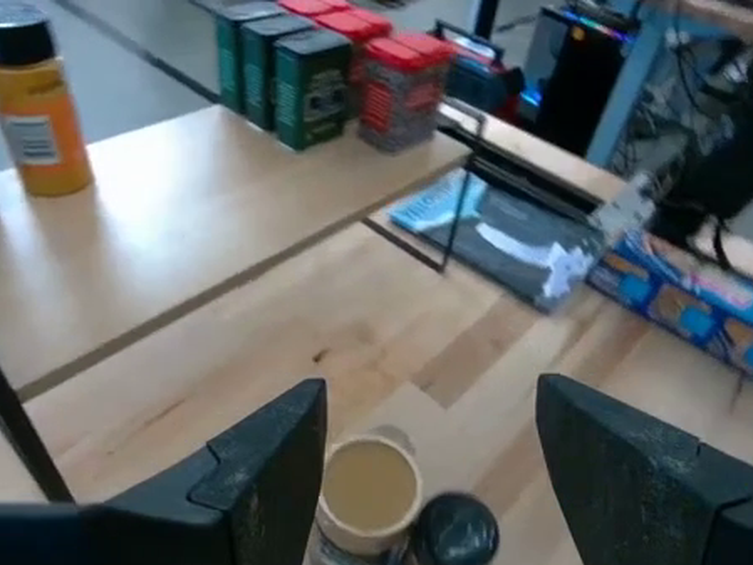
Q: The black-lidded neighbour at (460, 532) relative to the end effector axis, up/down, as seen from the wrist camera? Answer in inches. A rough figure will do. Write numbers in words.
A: Down by six inches
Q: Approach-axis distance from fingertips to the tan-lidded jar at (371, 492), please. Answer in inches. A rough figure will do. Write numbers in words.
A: Six inches
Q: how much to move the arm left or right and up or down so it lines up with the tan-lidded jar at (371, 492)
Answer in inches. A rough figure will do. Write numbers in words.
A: Left by one inch, down by five inches
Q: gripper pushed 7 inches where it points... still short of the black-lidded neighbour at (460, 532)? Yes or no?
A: No
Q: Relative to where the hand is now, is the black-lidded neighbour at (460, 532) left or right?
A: Right
